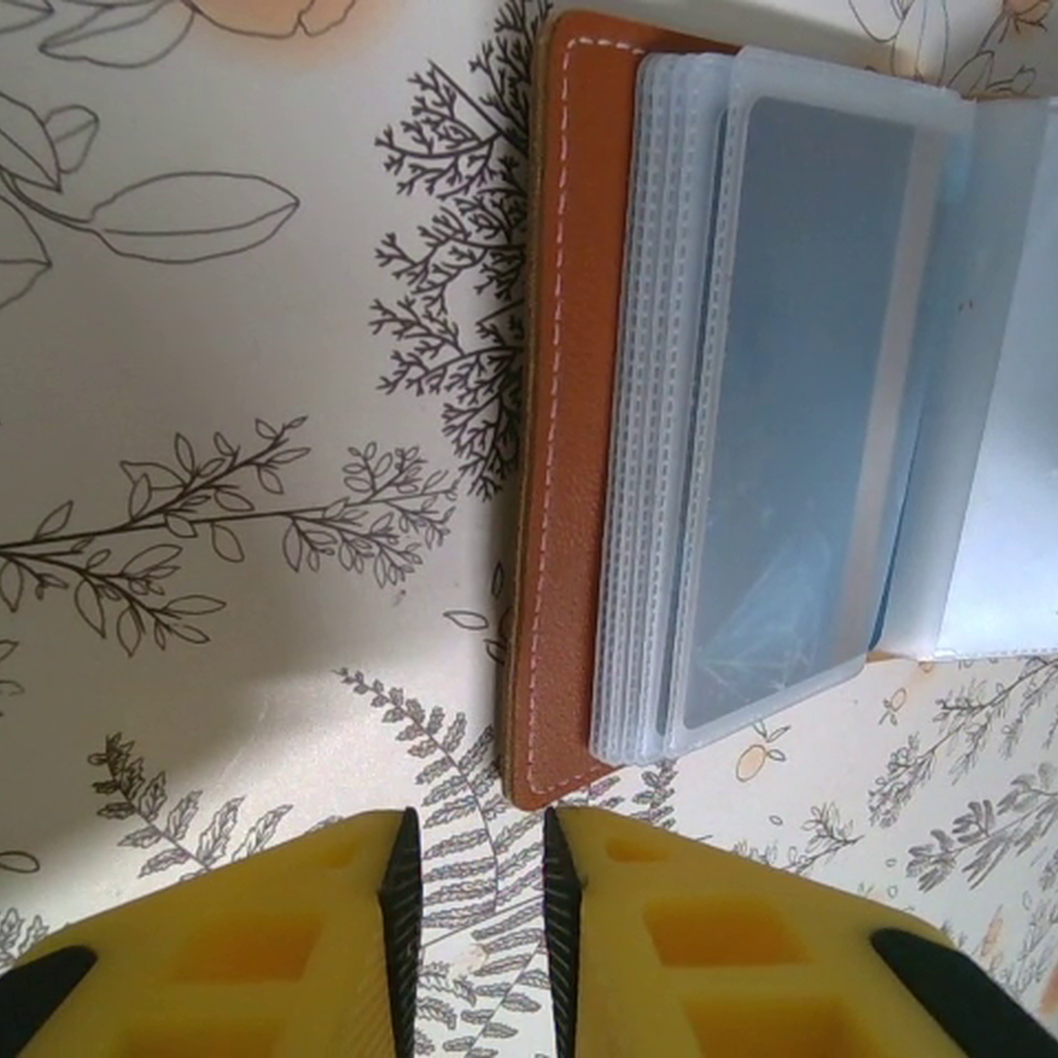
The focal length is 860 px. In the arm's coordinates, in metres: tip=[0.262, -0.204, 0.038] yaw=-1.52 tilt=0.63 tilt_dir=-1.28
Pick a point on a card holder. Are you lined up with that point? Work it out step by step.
Card holder: at (558, 419)
Where the gripper would land if lowered straight down: (369, 744)
Error right in the picture ~ 0.022 m
Error up in the picture ~ 0.042 m
Picture right, in the arm's axes = (cos(yaw), sin(yaw)) = (cos(-1.52), sin(-1.52)) = (0.051, -0.999)
Picture up, in the arm's axes = (-sin(yaw), cos(yaw)) = (0.999, 0.051)
Move = error right * picture right + error up * picture up = 0.022 * (0.051, -0.999) + 0.042 * (0.999, 0.051) = (0.043, -0.020) m
Target = tip + move = (0.262, -0.204) + (0.043, -0.020) = (0.305, -0.224) m
Length of the move = sqrt(0.043**2 + (-0.020)**2) = 0.047 m
Lined up (within 0.02 m)? 0.047 >= 0.02, so no
